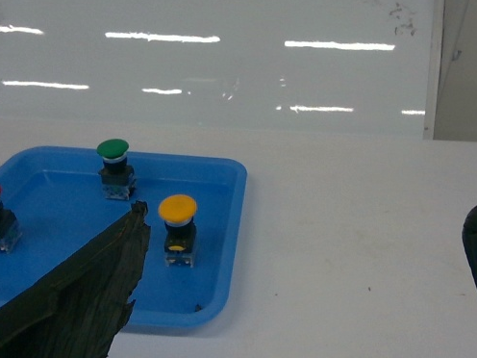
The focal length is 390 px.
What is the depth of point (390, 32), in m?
0.694
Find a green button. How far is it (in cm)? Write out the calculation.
Pixel: (112, 148)
Edges: (97, 148), (127, 148)
Size in the image = 127 - 97 = 30 px
True size ≈ 3.7 cm
Distance = focal length · true size / size in the image = 390 · 3.7 / 30 = 48.1 cm
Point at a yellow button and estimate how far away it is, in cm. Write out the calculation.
Pixel: (178, 208)
Edges: (160, 214), (195, 202)
Size in the image = √((195 - 160)² + (214 - 202)²) = 37 px
True size ≈ 3.7 cm
Distance = focal length · true size / size in the image = 390 · 3.7 / 37 = 39.0 cm
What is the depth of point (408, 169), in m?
0.612
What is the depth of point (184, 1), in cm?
67.4
